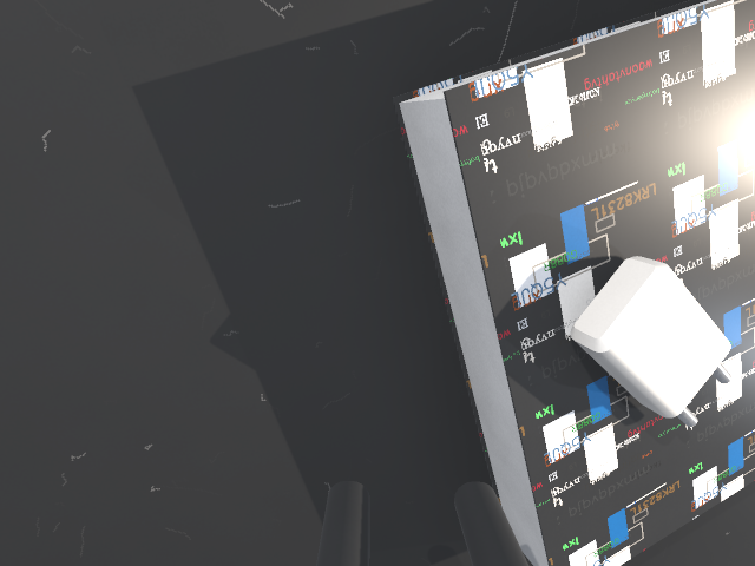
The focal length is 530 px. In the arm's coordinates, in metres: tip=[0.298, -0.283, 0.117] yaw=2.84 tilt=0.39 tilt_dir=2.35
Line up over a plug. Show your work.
Plug: pixel (652, 337)
Spot straight below the gripper: (341, 385)
Offset right in the image ≈ 0.079 m
Offset up in the image ≈ 0.029 m
Image right, in the arm's axes = (cos(yaw), sin(yaw)) = (cos(2.84), sin(2.84)) = (-0.955, 0.297)
Image up, in the arm's axes = (-sin(yaw), cos(yaw)) = (-0.297, -0.955)
Move = offset right * image right + offset up * image up = 0.079 * (-0.955, 0.297) + 0.029 * (-0.297, -0.955) = (-0.084, -0.004) m
New position = tip + move = (0.298, -0.283) + (-0.084, -0.004) = (0.214, -0.287) m
Length of the move = sqrt((-0.084)^2 + (-0.004)^2) = 0.084 m
Already lined up (within 0.02 m)? 0.084 >= 0.02, so no
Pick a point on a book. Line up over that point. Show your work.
Book: pixel (556, 231)
Spot straight below the gripper: (341, 385)
Offset right in the image ≈ 0.054 m
Offset up in the image ≈ 0.058 m
Image right, in the arm's axes = (cos(yaw), sin(yaw)) = (cos(2.84), sin(2.84)) = (-0.955, 0.297)
Image up, in the arm's axes = (-sin(yaw), cos(yaw)) = (-0.297, -0.955)
Move = offset right * image right + offset up * image up = 0.054 * (-0.955, 0.297) + 0.058 * (-0.297, -0.955) = (-0.069, -0.039) m
New position = tip + move = (0.298, -0.283) + (-0.069, -0.039) = (0.229, -0.322) m
Length of the move = sqrt((-0.069)^2 + (-0.039)^2) = 0.079 m
Already lined up (within 0.02 m)? 0.079 >= 0.02, so no
